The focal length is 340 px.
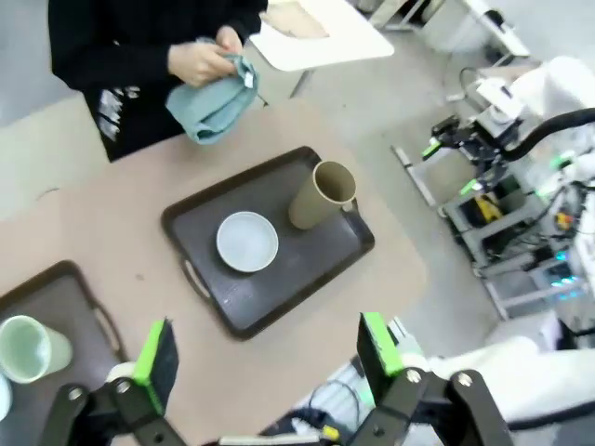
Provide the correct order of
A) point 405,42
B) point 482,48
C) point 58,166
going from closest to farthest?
point 58,166 < point 405,42 < point 482,48

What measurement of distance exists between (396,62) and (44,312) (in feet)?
10.216

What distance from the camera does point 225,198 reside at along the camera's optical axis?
679mm

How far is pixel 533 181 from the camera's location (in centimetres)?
155.9

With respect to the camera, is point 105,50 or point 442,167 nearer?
point 105,50

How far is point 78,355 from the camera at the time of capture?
474 millimetres

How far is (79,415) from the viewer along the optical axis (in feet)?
0.240

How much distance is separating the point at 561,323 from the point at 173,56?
241.4 centimetres

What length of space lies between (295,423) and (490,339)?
5.981 feet

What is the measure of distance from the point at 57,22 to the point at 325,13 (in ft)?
3.264

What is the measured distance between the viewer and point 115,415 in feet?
0.267

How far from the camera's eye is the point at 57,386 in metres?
0.438

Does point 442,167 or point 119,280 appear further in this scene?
point 442,167

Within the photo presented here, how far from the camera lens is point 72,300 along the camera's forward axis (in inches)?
19.77

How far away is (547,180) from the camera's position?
1595 mm

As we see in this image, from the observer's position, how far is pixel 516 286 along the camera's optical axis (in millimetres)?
2252

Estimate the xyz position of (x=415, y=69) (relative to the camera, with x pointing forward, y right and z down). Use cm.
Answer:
(278.9, 117.5, -151.5)

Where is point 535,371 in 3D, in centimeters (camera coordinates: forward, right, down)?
(46.4, 45.1, 25.9)

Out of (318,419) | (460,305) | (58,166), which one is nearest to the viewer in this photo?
(318,419)

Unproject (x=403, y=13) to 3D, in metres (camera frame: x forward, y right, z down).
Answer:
(3.094, 1.272, -2.427)

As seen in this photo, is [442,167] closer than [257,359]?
No

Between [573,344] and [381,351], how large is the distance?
226.3cm

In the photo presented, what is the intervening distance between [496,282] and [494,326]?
344 mm
